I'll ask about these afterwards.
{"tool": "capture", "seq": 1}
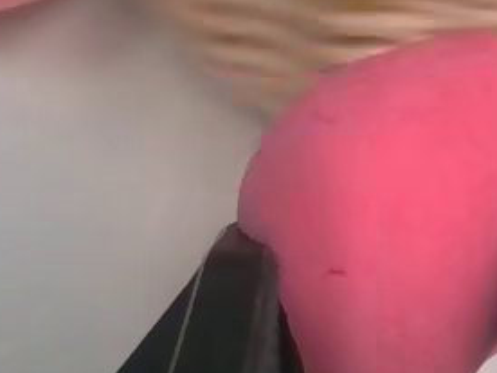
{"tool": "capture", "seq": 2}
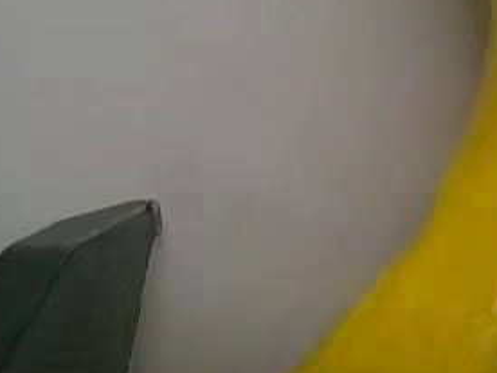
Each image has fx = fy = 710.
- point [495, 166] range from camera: 0.074 m.
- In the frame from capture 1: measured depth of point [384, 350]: 0.076 m.
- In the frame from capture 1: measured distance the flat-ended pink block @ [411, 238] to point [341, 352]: 0.014 m.
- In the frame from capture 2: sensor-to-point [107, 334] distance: 0.087 m.
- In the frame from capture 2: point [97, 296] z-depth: 0.084 m.
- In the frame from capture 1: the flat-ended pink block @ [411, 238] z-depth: 0.075 m.
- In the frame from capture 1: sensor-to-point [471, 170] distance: 0.078 m.
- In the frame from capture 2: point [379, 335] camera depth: 0.070 m.
